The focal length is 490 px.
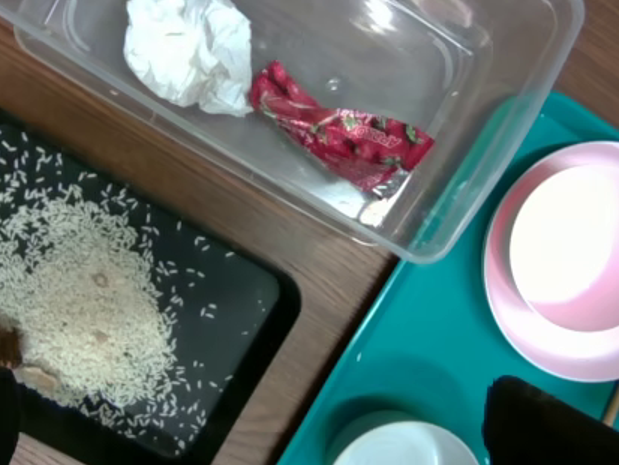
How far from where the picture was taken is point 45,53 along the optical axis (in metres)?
0.322

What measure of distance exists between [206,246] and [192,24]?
0.156 m

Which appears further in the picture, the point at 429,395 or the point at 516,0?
the point at 429,395

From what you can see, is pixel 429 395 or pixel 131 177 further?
pixel 429 395

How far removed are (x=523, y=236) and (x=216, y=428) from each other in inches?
10.88

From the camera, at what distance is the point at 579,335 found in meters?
0.417

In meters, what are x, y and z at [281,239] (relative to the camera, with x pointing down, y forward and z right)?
(0.005, 0.377, -0.023)

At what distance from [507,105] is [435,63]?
0.063 m

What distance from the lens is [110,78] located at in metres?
0.251

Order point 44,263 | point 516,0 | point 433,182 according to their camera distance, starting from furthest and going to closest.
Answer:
point 433,182, point 44,263, point 516,0

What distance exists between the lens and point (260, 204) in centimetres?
37.1

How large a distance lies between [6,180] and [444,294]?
13.55 inches

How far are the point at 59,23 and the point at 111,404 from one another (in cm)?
28.4

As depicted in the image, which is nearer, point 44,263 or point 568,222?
point 44,263

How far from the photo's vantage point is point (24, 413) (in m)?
0.335

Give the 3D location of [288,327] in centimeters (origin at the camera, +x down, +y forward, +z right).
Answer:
(6.8, 35.3, -1.6)

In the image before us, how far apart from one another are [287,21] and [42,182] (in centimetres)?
21.7

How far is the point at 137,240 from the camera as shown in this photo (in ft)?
1.155

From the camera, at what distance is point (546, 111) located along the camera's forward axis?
403mm

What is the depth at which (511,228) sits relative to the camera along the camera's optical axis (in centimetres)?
35.9

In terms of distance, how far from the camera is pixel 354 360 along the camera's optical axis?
390 mm

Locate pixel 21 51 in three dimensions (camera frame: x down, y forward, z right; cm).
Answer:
(-13.2, 32.9, -21.0)

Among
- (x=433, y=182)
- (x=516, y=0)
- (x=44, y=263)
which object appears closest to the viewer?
(x=516, y=0)
